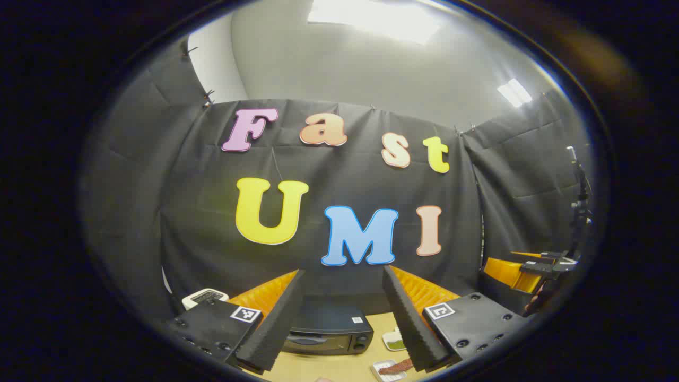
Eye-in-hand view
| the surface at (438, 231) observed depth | 82.2 centimeters. |
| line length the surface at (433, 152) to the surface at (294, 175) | 86.5 centimeters. |
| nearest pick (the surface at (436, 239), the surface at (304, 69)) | The surface at (436, 239). |
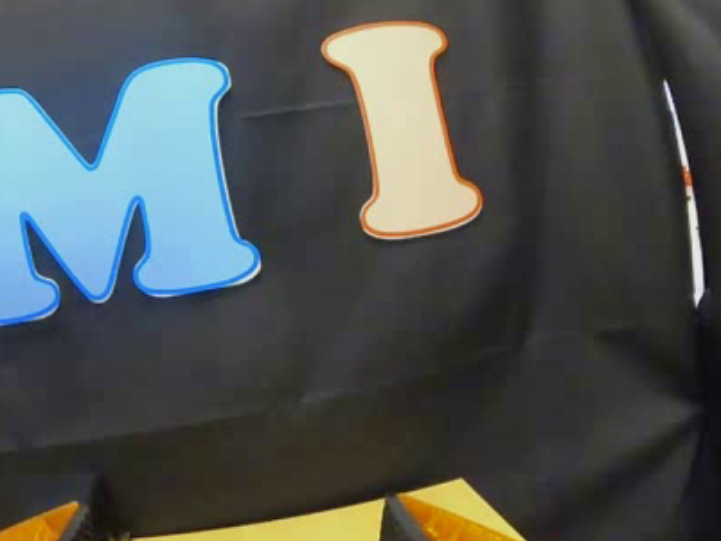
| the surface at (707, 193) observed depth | 61.9 centimeters. |
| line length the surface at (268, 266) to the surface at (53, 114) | 29.9 centimeters. |
